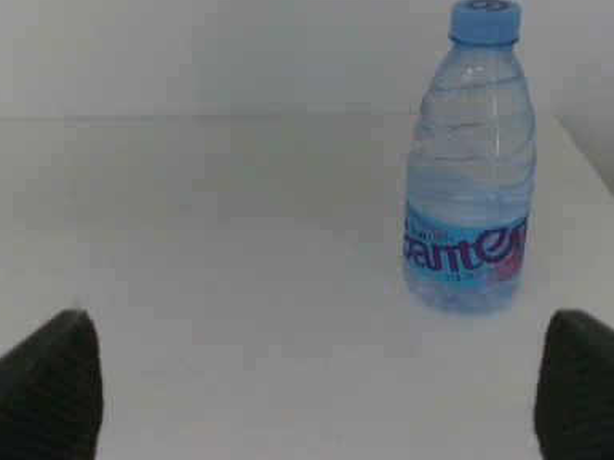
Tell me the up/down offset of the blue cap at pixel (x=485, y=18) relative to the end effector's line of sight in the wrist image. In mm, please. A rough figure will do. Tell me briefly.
A correction of 25 millimetres up.
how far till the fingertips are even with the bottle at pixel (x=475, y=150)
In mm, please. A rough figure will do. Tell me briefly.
Something like 243 millimetres.
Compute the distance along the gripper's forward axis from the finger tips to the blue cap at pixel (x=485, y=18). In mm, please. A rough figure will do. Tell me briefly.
Around 241 millimetres to go.
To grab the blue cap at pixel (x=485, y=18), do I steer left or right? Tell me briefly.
I'm going with right.
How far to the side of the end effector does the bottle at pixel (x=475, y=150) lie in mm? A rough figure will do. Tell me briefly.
It's 90 millimetres to the right.
